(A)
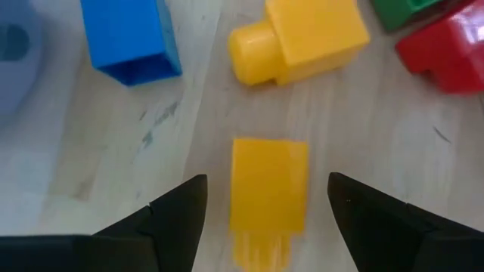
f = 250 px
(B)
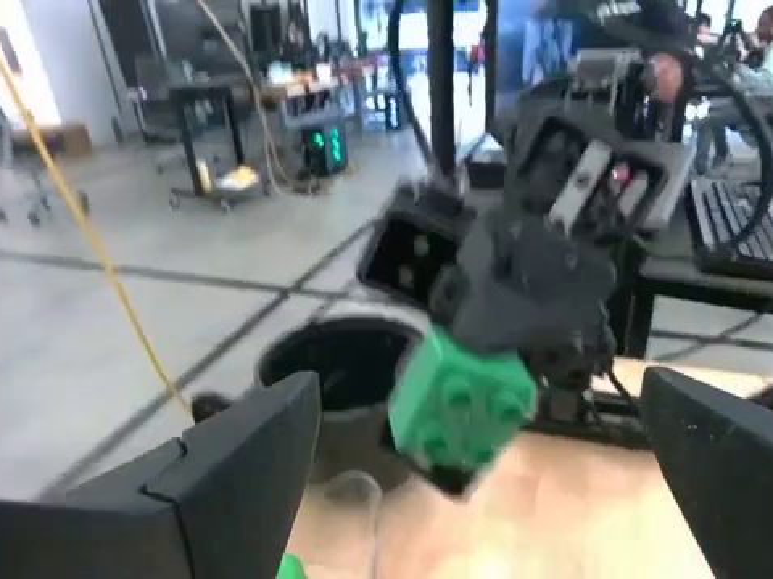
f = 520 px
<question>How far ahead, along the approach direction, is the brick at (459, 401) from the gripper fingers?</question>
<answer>1.2 inches from the fingertips.</answer>
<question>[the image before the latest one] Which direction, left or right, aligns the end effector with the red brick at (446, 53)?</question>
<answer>Should be right.</answer>
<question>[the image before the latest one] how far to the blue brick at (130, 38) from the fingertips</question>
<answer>3.3 inches from the fingertips.</answer>
